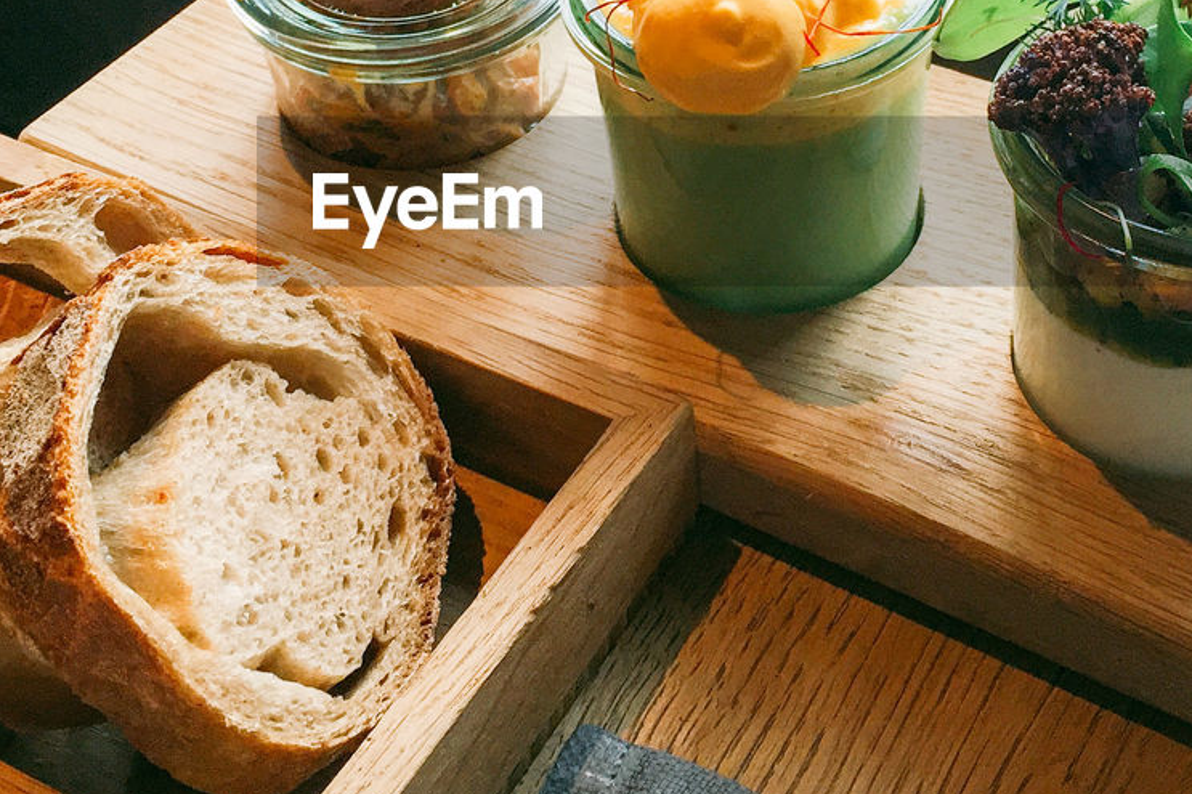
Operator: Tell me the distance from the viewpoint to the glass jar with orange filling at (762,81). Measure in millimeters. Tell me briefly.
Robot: It's about 399 millimetres away.
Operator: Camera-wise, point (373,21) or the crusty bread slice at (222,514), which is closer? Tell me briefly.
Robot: The crusty bread slice at (222,514) is in front.
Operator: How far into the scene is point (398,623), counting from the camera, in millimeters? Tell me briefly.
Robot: 420 millimetres.
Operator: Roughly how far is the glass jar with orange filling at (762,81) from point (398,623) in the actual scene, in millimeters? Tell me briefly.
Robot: Close to 111 millimetres.
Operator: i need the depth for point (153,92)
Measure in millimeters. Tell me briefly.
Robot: It's about 518 millimetres away.
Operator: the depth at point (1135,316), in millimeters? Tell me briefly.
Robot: It's about 391 millimetres away.
